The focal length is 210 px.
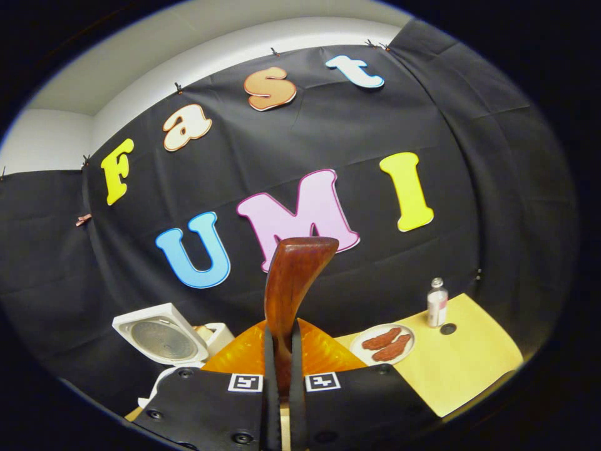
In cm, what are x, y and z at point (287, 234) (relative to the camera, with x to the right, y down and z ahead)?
(-4.4, 3.4, 67.0)

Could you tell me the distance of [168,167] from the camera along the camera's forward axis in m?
0.697

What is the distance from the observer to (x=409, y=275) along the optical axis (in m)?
0.644

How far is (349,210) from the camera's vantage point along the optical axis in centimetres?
64.6

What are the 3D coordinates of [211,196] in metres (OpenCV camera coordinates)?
(-0.330, -0.122, 0.691)

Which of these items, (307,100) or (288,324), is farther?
(307,100)

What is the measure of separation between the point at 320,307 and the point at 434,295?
1.341ft

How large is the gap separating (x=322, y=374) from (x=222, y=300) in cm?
79.4

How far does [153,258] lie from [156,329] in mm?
497

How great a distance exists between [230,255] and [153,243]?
39.0cm

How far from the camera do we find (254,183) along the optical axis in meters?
0.669

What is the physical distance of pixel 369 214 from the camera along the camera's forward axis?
0.641m

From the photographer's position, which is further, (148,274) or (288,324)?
(148,274)

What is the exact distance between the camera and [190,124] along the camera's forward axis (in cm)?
67.9

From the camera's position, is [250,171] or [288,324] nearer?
[288,324]

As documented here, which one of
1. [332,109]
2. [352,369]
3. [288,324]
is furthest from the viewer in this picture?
[332,109]

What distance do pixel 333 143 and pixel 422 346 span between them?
770 mm

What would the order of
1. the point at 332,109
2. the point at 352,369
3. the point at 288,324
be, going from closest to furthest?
1. the point at 352,369
2. the point at 288,324
3. the point at 332,109

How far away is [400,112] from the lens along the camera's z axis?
0.602m

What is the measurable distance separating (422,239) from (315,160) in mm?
495

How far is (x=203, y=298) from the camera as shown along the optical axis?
73.6 cm

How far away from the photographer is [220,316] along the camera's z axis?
0.745 meters

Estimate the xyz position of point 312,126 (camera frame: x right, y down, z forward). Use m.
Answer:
(0.049, -0.400, 0.636)
